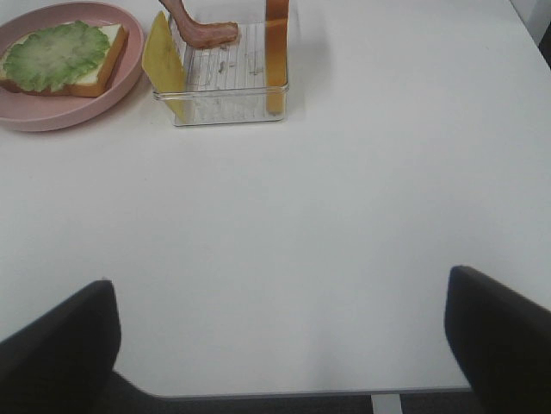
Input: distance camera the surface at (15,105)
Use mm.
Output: Roughly 474 millimetres.
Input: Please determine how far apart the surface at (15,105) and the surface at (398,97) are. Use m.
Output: Roughly 0.413 metres.
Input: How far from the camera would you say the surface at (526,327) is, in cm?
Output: Roughly 8.6 centimetres.
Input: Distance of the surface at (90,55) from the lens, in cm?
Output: Roughly 48.0 centimetres.
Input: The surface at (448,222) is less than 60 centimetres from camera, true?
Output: Yes.
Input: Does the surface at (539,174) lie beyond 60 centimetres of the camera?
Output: No.
